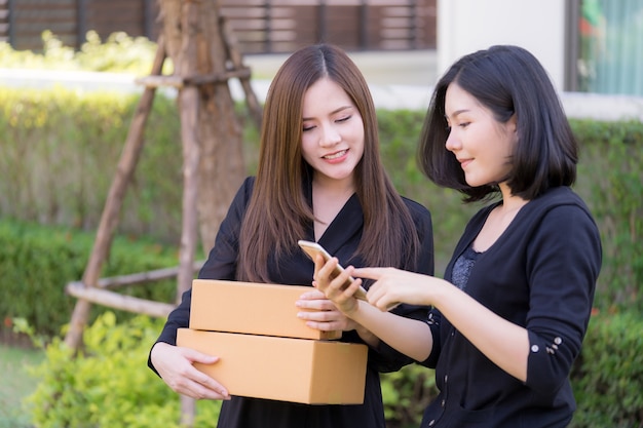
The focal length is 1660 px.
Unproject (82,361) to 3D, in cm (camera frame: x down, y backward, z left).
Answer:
(62, -694, 100)

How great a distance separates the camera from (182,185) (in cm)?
979

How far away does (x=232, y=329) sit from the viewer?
11.9 ft

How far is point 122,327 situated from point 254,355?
3.58m

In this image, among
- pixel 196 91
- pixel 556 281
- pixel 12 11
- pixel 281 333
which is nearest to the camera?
pixel 556 281

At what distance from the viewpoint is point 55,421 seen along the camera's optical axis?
6.90m

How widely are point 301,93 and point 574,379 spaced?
3134 millimetres

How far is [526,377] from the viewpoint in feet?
9.54

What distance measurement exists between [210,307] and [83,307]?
3.74 metres

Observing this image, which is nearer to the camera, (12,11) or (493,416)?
(493,416)

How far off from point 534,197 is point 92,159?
7.61 meters

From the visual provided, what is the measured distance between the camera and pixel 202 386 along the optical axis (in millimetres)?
3594

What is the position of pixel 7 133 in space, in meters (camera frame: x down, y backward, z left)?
(-0.53, -11.01, 2.08)

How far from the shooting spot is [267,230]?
387 cm

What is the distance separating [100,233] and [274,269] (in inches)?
134

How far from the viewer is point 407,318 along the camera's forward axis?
12.1 feet

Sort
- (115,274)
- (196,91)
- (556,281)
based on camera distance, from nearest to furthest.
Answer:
(556,281) → (196,91) → (115,274)

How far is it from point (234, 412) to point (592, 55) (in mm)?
7724

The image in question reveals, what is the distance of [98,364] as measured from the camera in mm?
6823

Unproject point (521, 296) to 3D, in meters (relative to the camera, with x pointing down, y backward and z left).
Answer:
(0.15, -3.11, -0.38)

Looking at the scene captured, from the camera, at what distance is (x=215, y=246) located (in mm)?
4031

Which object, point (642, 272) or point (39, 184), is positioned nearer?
point (642, 272)

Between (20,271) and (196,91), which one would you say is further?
(20,271)
